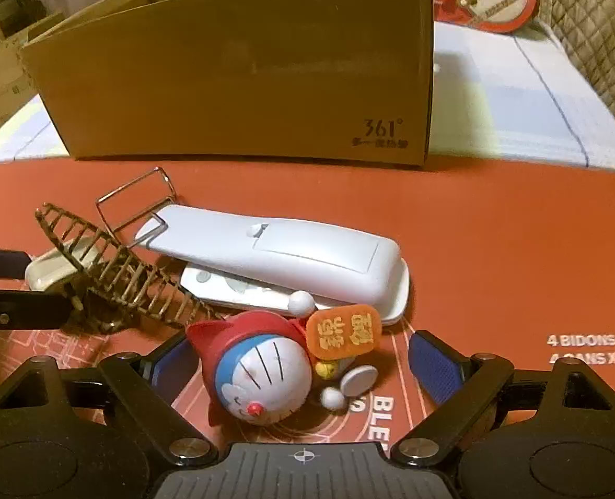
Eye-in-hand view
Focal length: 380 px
(1) Looking at this photo, what's the depth of pixel <557, 46>, in cm? A rough figure will do.
Solution: 40
(2) Could you work out the distance between pixel <532, 173> and pixel <434, 198>, in cm? A rough figure will do.
Solution: 8
(3) I'd like the distance from the camera to pixel <434, 198>. In cm, please. A rough figure will do.
Solution: 24
(4) Need depth of pixel <344, 36> from the camera. In cm, please. A rough figure will do.
Solution: 20
(5) the depth at pixel <508, 20>, in cm? A rough figure will do.
Solution: 41
(6) how far apart pixel <508, 20> and pixel <238, 12>
In cm, please. A rough figure will do.
Solution: 41
